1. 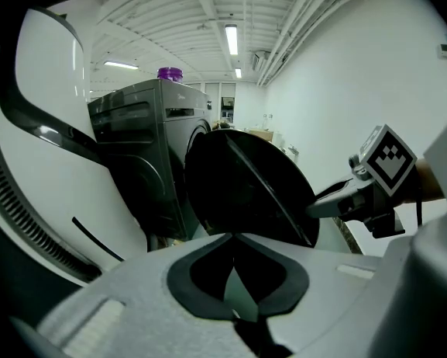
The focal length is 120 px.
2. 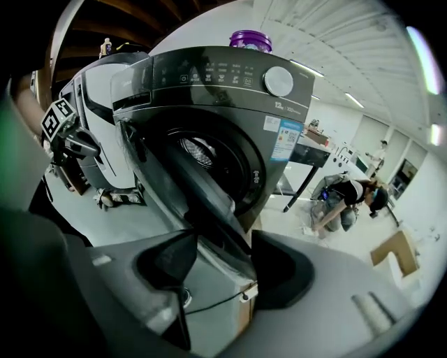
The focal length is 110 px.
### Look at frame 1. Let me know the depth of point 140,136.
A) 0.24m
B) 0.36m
B) 0.36m

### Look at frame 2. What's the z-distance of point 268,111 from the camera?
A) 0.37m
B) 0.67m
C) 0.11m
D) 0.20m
D) 0.20m

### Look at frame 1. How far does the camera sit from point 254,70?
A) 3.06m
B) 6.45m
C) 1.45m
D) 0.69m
A) 3.06m

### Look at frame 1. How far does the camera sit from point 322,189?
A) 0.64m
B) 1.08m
B) 1.08m

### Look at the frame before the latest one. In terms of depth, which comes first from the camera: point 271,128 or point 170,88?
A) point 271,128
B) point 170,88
B) point 170,88

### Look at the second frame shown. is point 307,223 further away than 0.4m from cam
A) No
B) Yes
B) Yes

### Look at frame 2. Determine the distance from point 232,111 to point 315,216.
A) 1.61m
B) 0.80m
A) 1.61m

